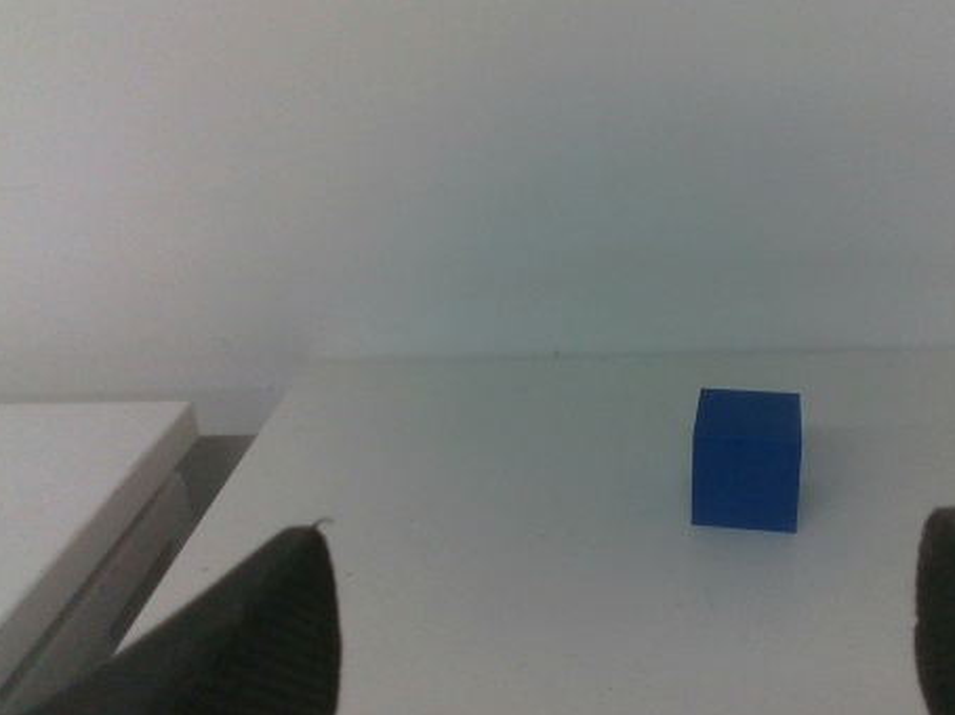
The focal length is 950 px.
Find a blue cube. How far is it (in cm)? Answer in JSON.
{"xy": [743, 459], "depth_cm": 44.9}
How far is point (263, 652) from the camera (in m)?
0.095
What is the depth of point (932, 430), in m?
0.540
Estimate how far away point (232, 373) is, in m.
0.656
